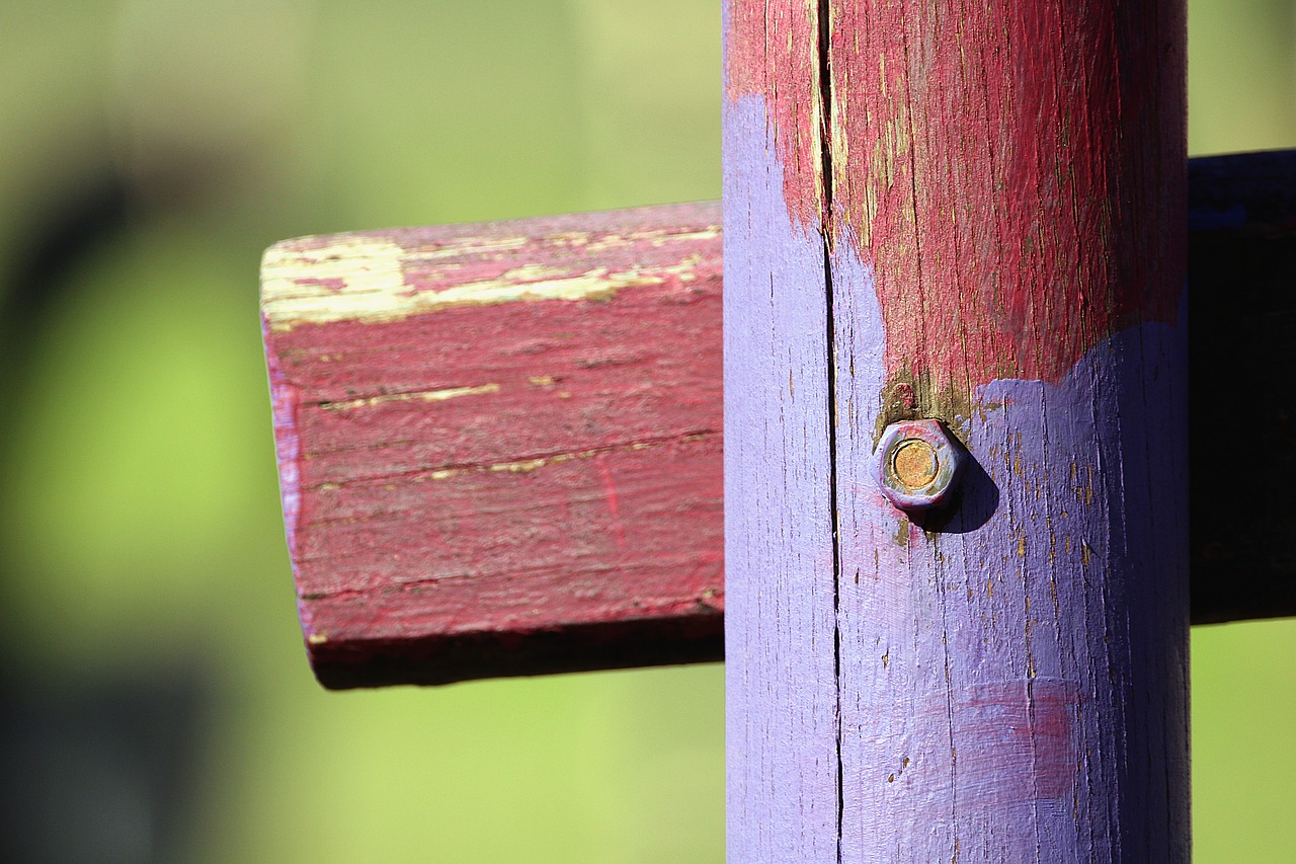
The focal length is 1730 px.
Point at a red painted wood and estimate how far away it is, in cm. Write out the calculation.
Location: (500, 443)
Opposite edges: (434, 680), (567, 217)
Size in the image = √((567 − 434)² + (680 − 217)²) = 482 px
True size ≈ 11.4 cm
Distance = focal length × true size / size in the image = 1730 × 11.4 / 482 = 40.9 cm
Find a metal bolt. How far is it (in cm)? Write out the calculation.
Location: (917, 465)
Opposite edges: (912, 420), (924, 508)
Size in the image = √((924 − 912)² + (508 − 420)²) = 89 px
True size ≈ 1.7 cm
Distance = focal length × true size / size in the image = 1730 × 1.7 / 89 = 33.0 cm
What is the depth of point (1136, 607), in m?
0.336
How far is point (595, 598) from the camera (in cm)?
40.8
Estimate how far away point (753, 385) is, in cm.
35.3
